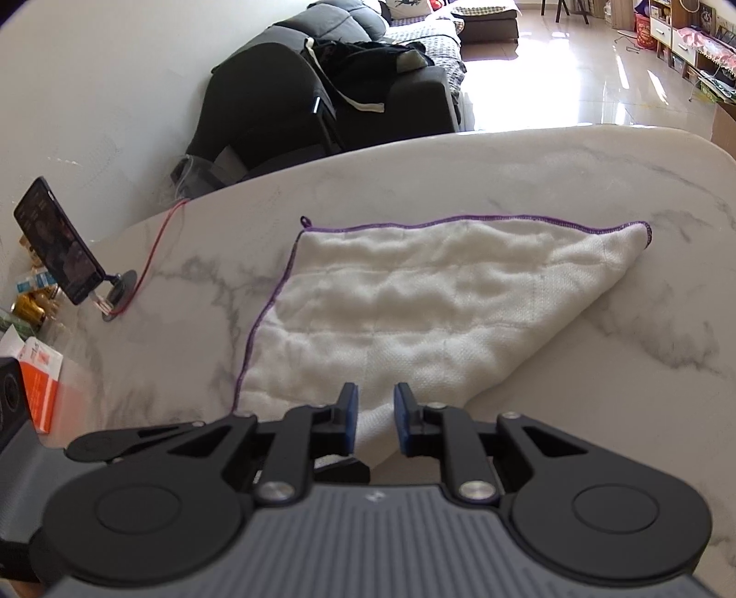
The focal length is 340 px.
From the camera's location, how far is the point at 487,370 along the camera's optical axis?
17.8 centimetres

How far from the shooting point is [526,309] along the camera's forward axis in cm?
19.1

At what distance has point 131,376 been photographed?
280mm

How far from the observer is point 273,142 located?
3.288 ft

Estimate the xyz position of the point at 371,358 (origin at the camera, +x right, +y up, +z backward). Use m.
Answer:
(-0.005, -0.029, -0.203)

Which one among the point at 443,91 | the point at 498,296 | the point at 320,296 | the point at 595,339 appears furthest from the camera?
the point at 443,91

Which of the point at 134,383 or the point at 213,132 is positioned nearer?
the point at 134,383

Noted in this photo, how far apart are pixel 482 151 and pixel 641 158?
0.503 ft

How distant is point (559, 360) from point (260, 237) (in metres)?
0.276

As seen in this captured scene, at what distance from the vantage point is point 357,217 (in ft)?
0.925

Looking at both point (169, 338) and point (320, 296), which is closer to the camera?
point (320, 296)

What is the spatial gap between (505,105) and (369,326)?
1.916 metres

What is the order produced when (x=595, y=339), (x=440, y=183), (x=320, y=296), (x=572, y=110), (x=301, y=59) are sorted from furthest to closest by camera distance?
(x=572, y=110)
(x=301, y=59)
(x=440, y=183)
(x=320, y=296)
(x=595, y=339)

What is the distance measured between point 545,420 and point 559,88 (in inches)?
87.72

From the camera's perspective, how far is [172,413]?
0.238m

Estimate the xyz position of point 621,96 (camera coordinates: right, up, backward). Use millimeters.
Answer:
(1467, 1287, -1385)

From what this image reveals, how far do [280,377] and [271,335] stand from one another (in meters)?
0.037

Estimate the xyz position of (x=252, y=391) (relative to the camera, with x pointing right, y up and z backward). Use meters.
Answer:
(-0.088, -0.057, -0.222)

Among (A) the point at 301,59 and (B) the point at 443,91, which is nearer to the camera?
(A) the point at 301,59

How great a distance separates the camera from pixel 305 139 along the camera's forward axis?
0.977 meters

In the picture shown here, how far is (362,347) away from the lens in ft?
0.688

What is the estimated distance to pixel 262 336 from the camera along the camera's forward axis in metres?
0.244

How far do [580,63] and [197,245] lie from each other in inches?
108.51
